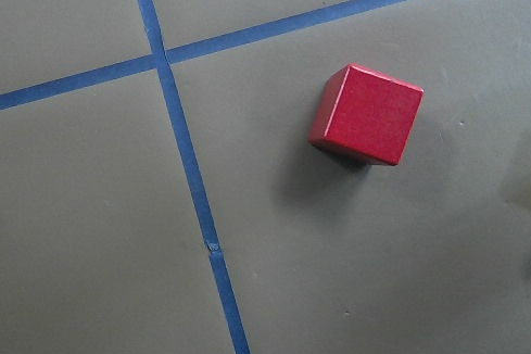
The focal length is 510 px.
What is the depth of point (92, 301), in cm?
34.2
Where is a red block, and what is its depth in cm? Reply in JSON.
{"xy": [367, 111], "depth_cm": 29.8}
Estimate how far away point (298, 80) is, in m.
0.345
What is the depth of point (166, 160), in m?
0.342
